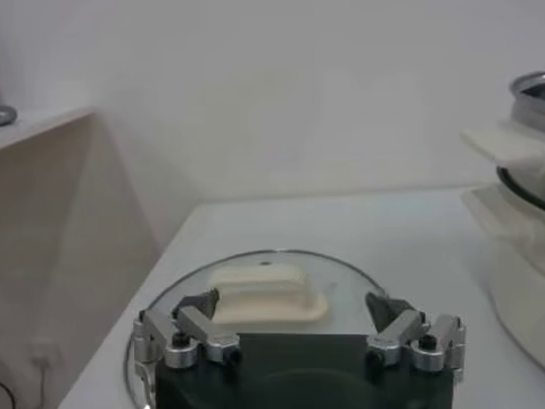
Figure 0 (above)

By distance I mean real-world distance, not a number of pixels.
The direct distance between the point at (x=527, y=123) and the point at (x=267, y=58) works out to 431 mm.
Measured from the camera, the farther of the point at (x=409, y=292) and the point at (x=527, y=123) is the point at (x=409, y=292).
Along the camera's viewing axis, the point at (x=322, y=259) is 490 mm out.
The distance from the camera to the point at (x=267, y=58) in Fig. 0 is 612 mm.
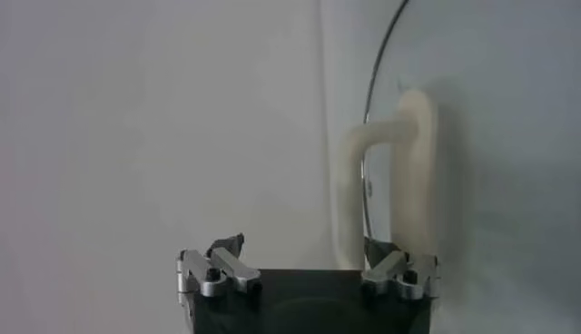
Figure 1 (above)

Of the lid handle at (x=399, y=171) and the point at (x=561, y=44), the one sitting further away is the lid handle at (x=399, y=171).
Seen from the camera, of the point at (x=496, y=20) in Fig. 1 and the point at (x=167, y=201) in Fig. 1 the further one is the point at (x=167, y=201) in Fig. 1.
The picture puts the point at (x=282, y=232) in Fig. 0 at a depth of 571 mm.
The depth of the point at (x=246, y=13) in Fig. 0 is 593 mm.
